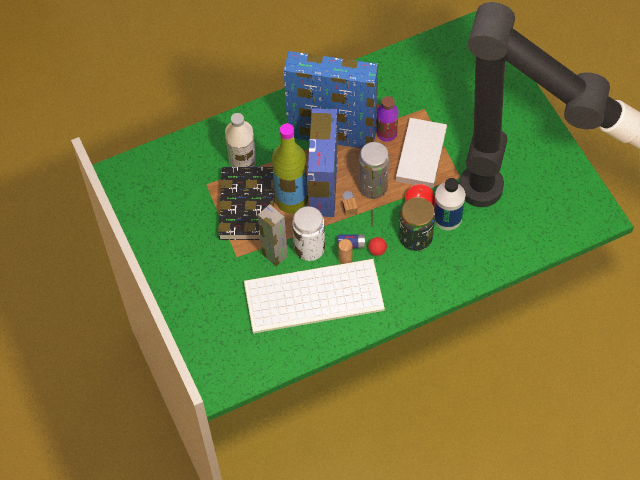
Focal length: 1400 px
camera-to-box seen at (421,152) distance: 10.9 feet.
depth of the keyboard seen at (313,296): 10.4 feet.
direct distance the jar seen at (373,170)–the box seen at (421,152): 0.6 feet.
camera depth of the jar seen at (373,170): 10.4 feet.
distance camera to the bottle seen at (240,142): 10.6 feet.
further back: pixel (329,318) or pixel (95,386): Pixel (95,386).
